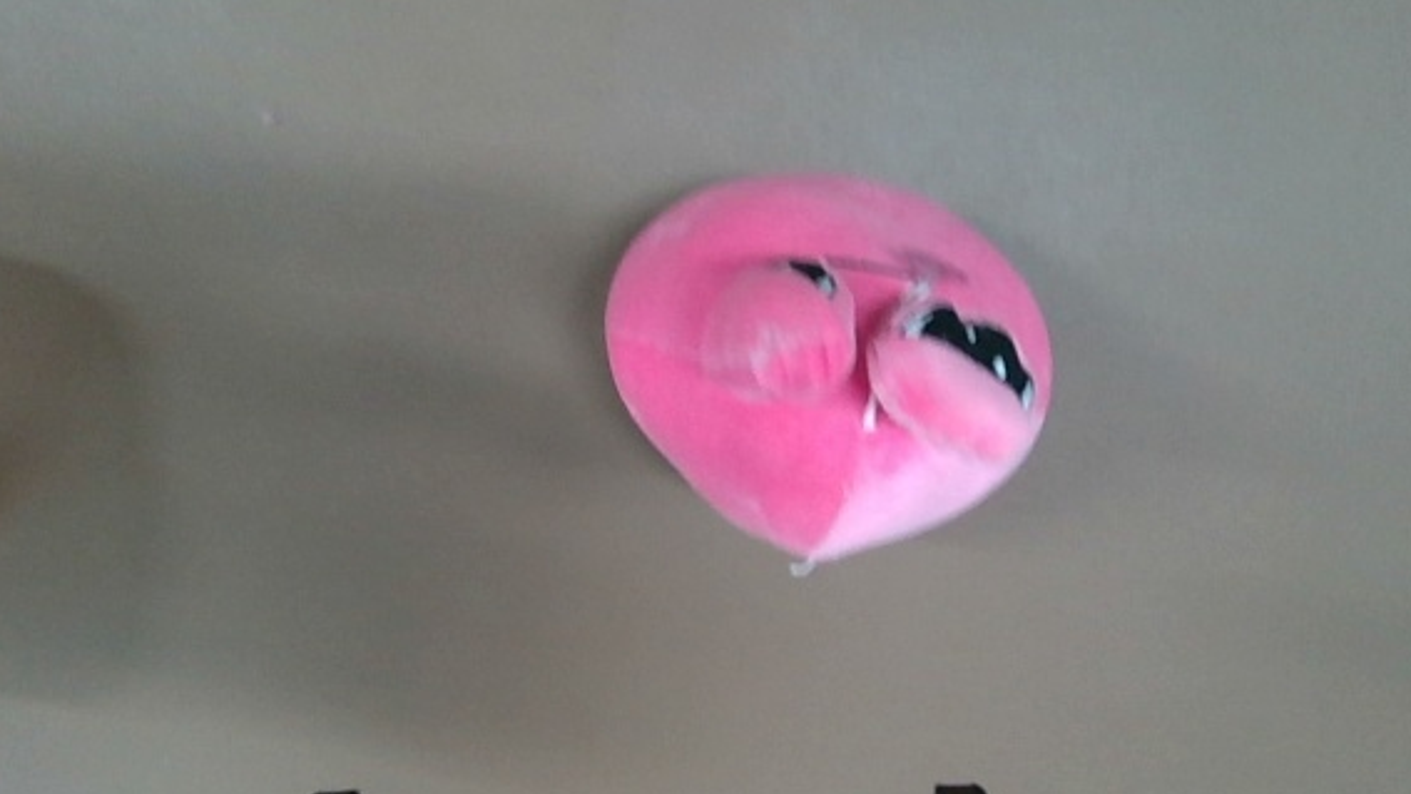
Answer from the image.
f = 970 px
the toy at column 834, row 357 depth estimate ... 291 mm
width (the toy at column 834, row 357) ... 151 mm
